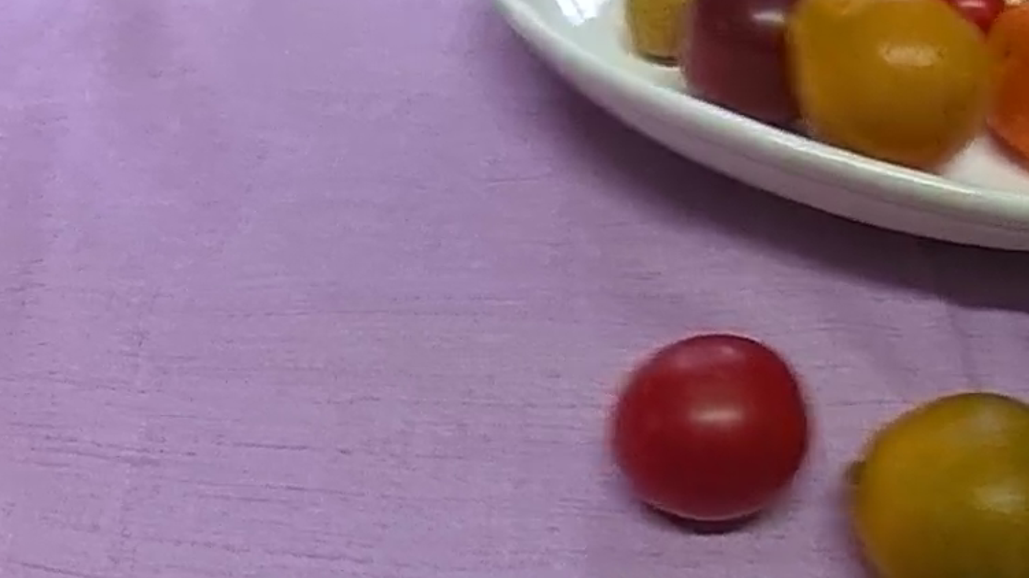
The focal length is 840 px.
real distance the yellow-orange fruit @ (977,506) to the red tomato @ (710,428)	4.3cm
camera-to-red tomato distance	13.0cm
